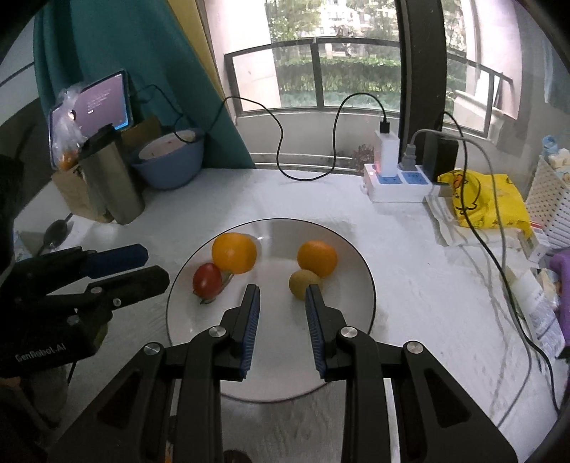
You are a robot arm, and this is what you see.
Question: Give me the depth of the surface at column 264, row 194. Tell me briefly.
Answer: Close to 12.7 inches.

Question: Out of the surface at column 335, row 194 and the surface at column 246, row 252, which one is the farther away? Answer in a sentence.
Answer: It would be the surface at column 335, row 194.

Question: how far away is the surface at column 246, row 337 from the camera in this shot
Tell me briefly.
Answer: Somewhere near 3.1 inches.

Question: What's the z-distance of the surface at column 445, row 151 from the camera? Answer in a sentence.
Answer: The depth is 8.5 inches.

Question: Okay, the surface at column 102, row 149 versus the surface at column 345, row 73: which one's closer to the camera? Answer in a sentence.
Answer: That's the surface at column 102, row 149.

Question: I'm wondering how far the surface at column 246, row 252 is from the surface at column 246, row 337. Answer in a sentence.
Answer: They're about 4.8 inches apart.

